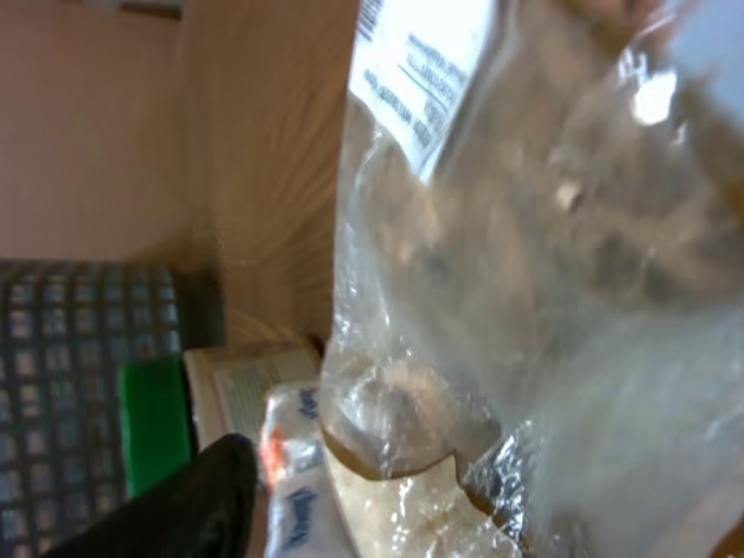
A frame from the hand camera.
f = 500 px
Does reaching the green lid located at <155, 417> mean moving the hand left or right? left
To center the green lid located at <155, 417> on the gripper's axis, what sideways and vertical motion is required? left: 4.6 inches, down: 2.9 inches
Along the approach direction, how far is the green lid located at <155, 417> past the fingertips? ~3.9 inches
